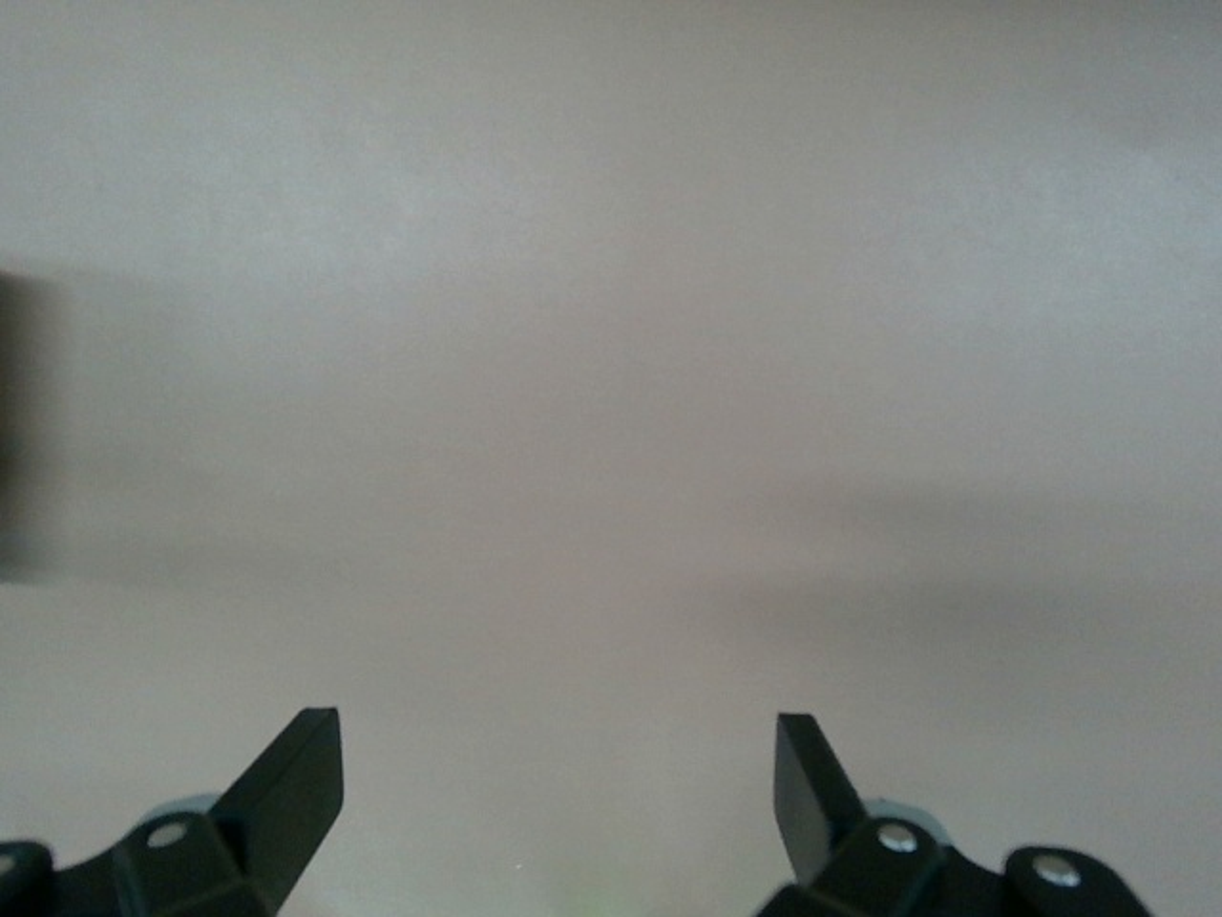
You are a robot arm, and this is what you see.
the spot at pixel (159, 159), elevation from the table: 0.0 inches.
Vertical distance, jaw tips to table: 16.3 inches.
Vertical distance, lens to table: 22.2 inches.
